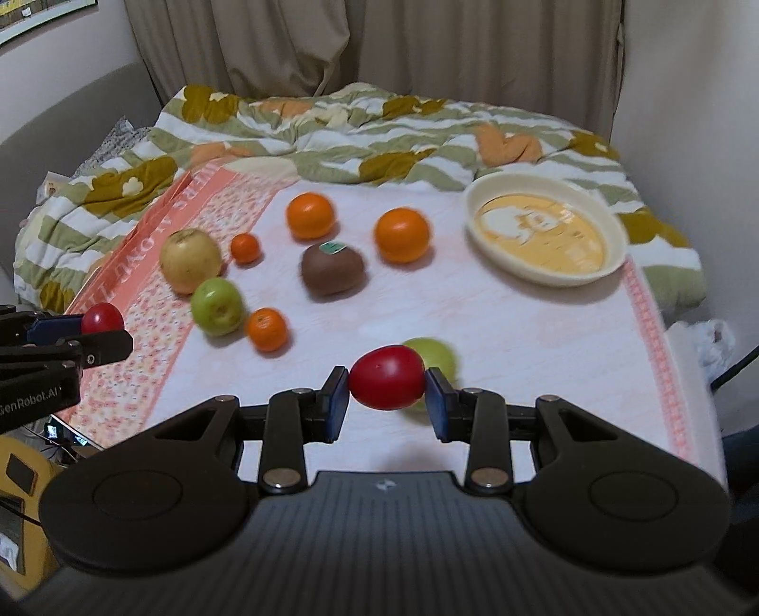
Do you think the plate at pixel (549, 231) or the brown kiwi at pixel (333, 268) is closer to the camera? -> The brown kiwi
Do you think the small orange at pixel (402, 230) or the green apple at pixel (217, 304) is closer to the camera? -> The green apple
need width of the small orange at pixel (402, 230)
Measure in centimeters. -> Roughly 5.5 cm
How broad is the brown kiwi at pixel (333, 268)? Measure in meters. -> Roughly 0.060 m
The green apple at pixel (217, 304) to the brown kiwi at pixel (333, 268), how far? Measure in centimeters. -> Roughly 11.0 cm
